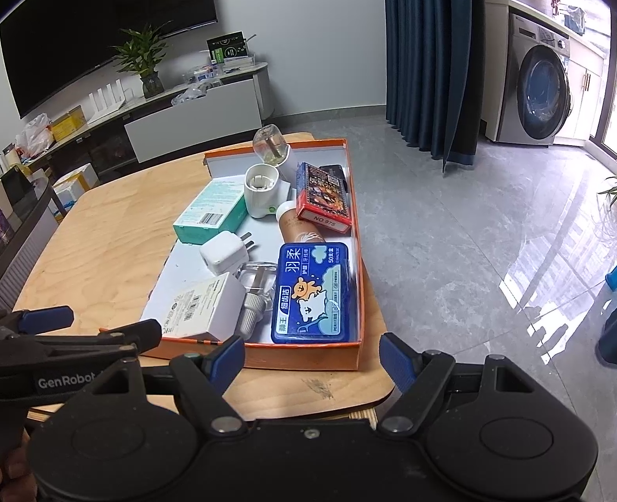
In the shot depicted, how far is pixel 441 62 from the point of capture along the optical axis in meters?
0.920

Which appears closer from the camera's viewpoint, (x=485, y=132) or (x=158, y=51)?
(x=158, y=51)

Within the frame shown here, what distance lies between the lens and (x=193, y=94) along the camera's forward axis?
1.062 metres

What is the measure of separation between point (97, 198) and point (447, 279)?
925 mm

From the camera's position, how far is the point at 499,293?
0.711m

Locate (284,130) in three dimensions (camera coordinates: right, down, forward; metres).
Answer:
(-0.144, -0.721, 1.638)

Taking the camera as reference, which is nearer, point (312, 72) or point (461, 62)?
point (461, 62)

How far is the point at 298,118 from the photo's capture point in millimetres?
1673

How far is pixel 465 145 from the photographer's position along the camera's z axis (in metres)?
1.061

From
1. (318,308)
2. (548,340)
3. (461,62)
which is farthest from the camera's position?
(461,62)

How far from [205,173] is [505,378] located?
20.80 inches

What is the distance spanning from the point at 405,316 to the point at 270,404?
57.2 cm

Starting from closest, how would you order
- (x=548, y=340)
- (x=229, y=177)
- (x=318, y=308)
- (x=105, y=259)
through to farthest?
(x=318, y=308)
(x=105, y=259)
(x=229, y=177)
(x=548, y=340)

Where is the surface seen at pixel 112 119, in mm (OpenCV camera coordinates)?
(-957, -660, 1092)

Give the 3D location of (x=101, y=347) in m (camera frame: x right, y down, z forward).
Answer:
(-0.093, 0.041, 0.101)

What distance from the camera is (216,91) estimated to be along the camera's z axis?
41.04 inches

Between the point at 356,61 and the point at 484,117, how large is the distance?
0.818 metres

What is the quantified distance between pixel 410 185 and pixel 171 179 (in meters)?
0.907

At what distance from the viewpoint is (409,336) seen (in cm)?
65.9

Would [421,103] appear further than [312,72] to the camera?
No

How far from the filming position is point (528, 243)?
83.2 cm

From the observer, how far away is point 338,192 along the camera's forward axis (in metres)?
0.344

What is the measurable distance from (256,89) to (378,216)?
749mm
